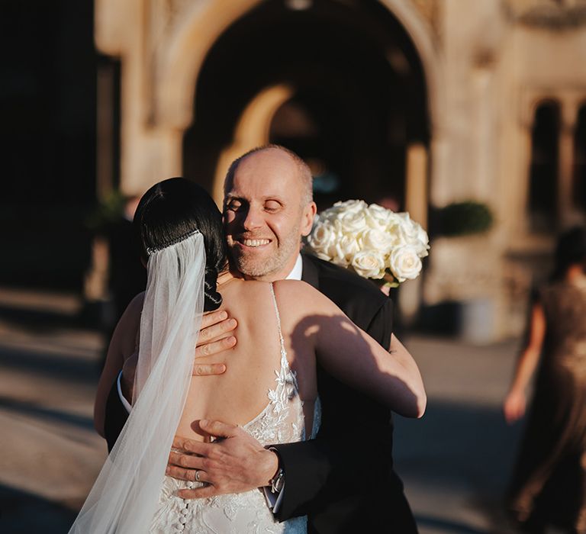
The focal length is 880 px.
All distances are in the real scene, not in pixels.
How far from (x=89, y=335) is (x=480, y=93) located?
658cm

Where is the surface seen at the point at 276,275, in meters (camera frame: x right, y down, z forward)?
(-0.05, 0.03, 2.60)

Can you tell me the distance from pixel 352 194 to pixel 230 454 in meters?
15.1

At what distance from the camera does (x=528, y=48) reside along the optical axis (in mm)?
14648

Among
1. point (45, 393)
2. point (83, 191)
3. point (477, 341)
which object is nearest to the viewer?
point (45, 393)

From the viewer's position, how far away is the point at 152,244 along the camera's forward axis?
2387 mm

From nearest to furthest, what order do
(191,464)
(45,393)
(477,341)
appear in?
1. (191,464)
2. (45,393)
3. (477,341)

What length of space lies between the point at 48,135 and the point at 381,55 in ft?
26.4

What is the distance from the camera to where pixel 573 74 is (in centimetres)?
1470

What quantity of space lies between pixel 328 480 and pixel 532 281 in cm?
1245

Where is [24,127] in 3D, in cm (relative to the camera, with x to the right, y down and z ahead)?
(-583, -302, 1903)

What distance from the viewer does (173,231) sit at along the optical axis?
7.72 feet

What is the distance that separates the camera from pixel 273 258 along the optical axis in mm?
2494

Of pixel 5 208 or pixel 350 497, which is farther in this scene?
pixel 5 208

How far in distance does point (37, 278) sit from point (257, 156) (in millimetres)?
16928

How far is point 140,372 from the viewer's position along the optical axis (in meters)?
2.40

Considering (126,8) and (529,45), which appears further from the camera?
(529,45)

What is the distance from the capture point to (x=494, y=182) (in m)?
13.4

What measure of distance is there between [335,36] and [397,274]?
514 inches

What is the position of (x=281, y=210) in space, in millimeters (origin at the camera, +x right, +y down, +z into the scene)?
(-31, -161, 2484)

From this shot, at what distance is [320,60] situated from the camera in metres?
16.4

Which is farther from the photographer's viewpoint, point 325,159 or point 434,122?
point 325,159

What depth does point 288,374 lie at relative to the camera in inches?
90.9
